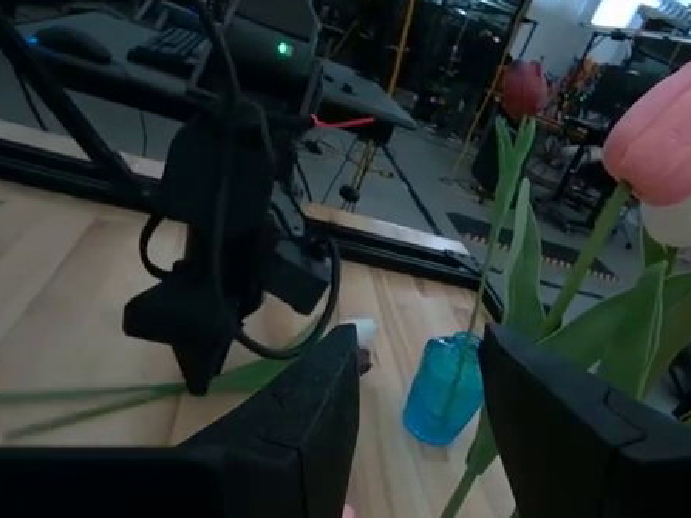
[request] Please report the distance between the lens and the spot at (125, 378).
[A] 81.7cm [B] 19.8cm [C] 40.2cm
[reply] C
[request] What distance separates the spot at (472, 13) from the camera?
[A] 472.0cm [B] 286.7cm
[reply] A
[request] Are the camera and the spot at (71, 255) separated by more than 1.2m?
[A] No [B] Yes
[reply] A
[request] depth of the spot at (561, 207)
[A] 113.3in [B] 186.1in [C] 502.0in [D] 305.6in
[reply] B
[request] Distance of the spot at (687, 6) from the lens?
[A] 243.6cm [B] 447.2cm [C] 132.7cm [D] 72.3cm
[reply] B
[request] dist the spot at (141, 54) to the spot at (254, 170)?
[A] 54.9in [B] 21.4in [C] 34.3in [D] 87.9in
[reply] C
